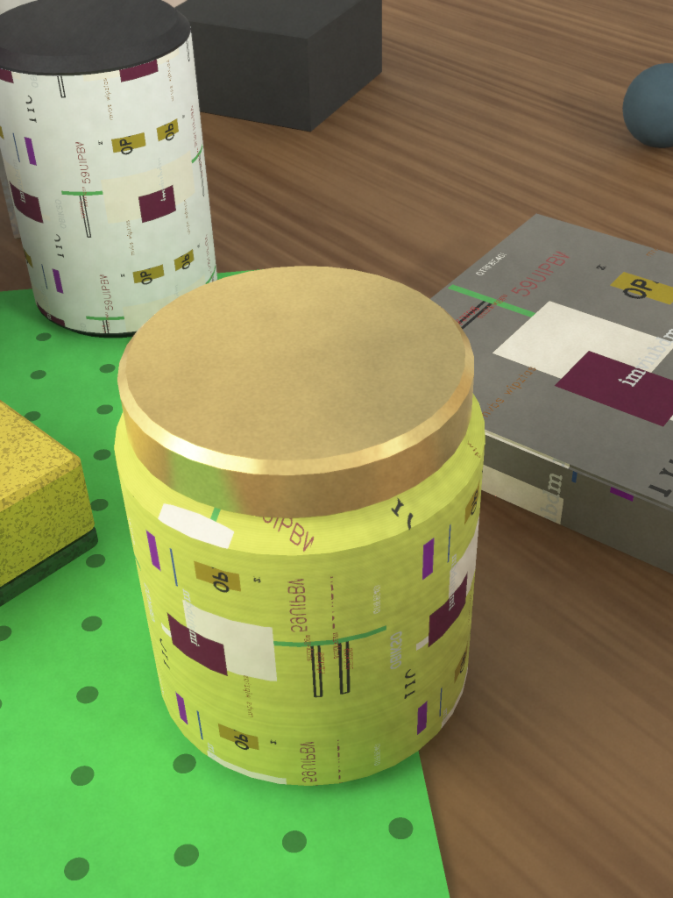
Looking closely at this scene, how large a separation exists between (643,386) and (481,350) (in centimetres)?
5.5

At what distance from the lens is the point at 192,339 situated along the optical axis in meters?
0.245

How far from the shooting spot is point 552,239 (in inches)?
17.25

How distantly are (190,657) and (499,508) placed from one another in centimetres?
13.6

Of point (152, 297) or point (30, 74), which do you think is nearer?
point (30, 74)

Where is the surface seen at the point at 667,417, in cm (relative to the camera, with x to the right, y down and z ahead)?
(10.3, -1.0, 35.0)

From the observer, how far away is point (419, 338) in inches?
9.60

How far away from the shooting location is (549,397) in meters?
0.359

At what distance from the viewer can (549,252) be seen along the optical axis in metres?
0.431

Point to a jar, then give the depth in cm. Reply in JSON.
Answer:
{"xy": [304, 516], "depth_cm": 21.9}

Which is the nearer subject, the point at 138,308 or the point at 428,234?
the point at 138,308

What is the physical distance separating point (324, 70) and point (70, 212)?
0.754 ft

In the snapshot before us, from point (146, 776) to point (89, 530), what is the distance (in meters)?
0.088

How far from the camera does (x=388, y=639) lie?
0.801 ft

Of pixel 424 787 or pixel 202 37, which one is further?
pixel 202 37

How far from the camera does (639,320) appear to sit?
392mm

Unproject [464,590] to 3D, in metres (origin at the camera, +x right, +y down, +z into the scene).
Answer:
(0.030, 0.033, 0.261)

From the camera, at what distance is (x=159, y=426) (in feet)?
0.728
